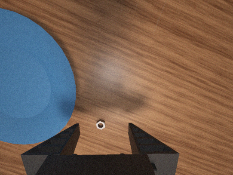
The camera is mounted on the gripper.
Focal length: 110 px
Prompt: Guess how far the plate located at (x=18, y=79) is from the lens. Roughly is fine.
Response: 15 centimetres

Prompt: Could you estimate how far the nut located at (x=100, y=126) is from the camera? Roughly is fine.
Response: 17 centimetres

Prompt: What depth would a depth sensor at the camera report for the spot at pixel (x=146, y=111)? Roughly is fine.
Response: 17 centimetres

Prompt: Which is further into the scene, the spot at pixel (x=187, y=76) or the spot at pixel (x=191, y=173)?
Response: the spot at pixel (x=191, y=173)

